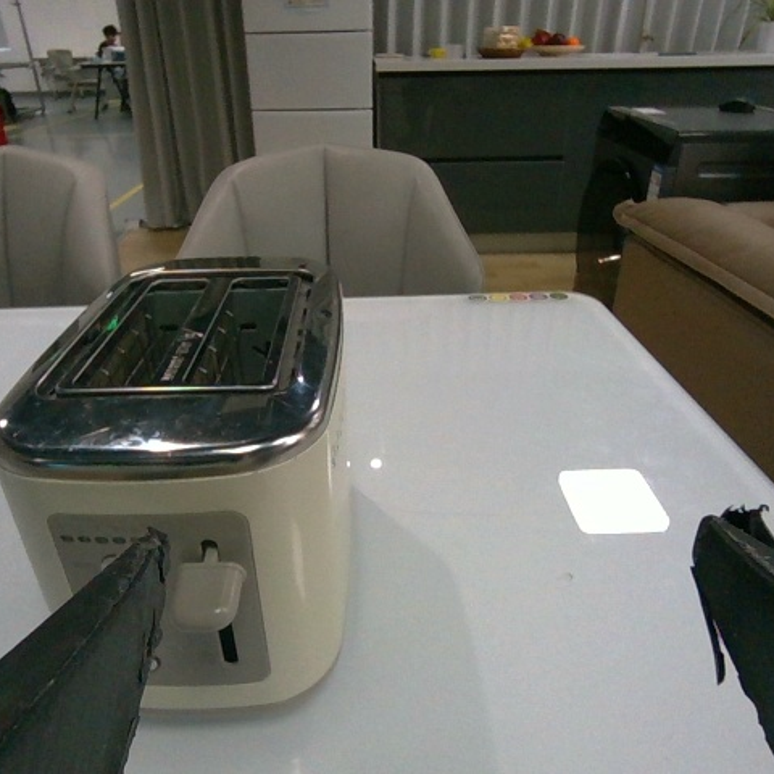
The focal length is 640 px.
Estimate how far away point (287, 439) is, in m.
0.26
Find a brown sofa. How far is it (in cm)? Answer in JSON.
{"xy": [752, 307], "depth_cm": 119.1}
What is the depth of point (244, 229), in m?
1.01
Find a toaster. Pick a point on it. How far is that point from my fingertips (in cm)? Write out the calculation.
Where the fingertips would meet: at (401, 539), depth ≈ 10.0 cm
Toaster: at (183, 484), depth ≈ 24.9 cm
Forward = object depth - fingertip depth = 24.9 - 10.0 = 14.9 cm
Right of the fingertips ≈ -7.3 cm
Down from the fingertips ≈ 1.2 cm
Total distance = sqrt(forward^2 + right^2 + down^2) = sqrt(14.9^2 + (-7.3)^2 + 1.2^2) = 16.6 cm
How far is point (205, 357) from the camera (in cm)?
33.6
